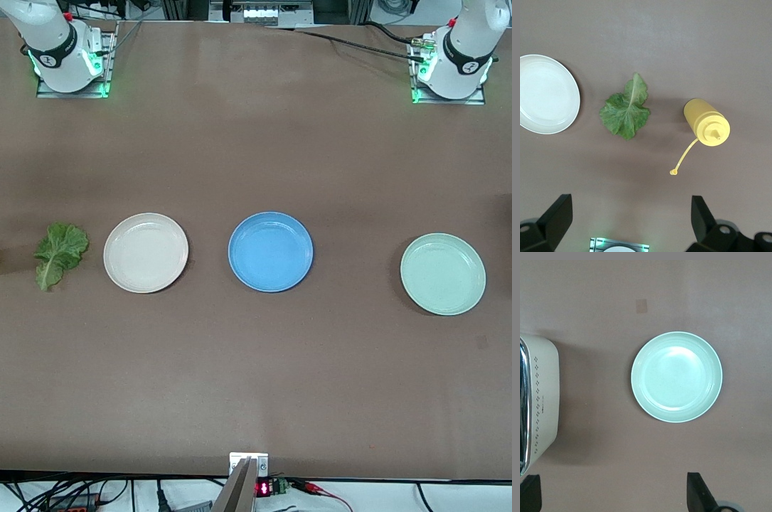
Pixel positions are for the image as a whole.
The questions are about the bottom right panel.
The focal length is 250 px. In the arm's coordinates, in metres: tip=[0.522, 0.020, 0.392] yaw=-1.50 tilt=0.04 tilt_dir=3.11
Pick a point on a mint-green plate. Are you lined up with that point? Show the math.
Mint-green plate: pixel (676, 377)
Going straight down, the gripper lands at: (627, 391)
Error right in the image ≈ 0.110 m
Error up in the image ≈ 0.029 m
Image right, in the arm's axes = (cos(yaw), sin(yaw)) = (cos(-1.50), sin(-1.50)) = (0.071, -0.997)
Image up, in the arm's axes = (-sin(yaw), cos(yaw)) = (0.997, 0.071)
Move = error right × image right + error up × image up = 0.110 × (0.071, -0.997) + 0.029 × (0.997, 0.071) = (0.037, -0.108) m
Goal = tip + move = (0.522, 0.020) + (0.037, -0.108) = (0.559, -0.088) m
Length of the move = √(0.037² + (-0.108)²) = 0.114 m
Lined up (within 0.02 m)? 0.114 ≥ 0.02, so no
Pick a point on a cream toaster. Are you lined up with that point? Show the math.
Cream toaster: pixel (539, 395)
Going straight down, the gripper lands at: (627, 391)
Error right in the image ≈ -0.147 m
Error up in the image ≈ 0.015 m
Image right, in the arm's axes = (cos(yaw), sin(yaw)) = (cos(-1.50), sin(-1.50)) = (0.071, -0.997)
Image up, in the arm's axes = (-sin(yaw), cos(yaw)) = (0.997, 0.071)
Move = error right × image right + error up × image up = -0.147 × (0.071, -0.997) + 0.015 × (0.997, 0.071) = (0.005, 0.148) m
Goal = tip + move = (0.522, 0.020) + (0.005, 0.148) = (0.527, 0.168) m
Length of the move = √(0.005² + 0.148²) = 0.148 m
Lined up (within 0.02 m)? 0.148 ≥ 0.02, so no
